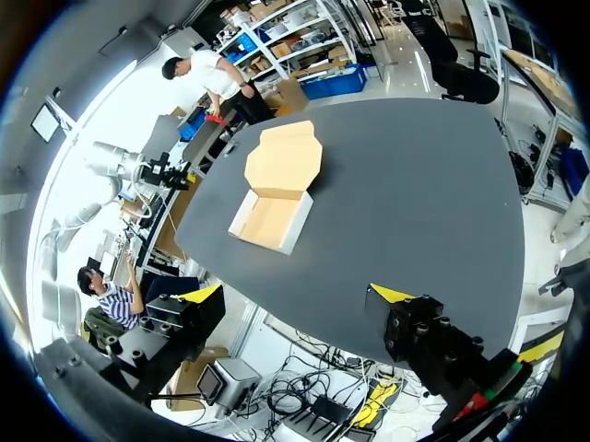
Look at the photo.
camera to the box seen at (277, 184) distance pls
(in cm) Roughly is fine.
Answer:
It's 48 centimeters away.
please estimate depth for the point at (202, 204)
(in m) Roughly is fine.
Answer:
Around 0.77 meters.
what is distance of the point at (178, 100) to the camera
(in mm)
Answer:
That's 2610 millimeters.
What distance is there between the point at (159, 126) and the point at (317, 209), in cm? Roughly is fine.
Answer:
Estimated: 350 centimeters.
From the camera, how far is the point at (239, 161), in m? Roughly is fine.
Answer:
Estimated at 0.77 meters.
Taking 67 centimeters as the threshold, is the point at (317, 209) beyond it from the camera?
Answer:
nope
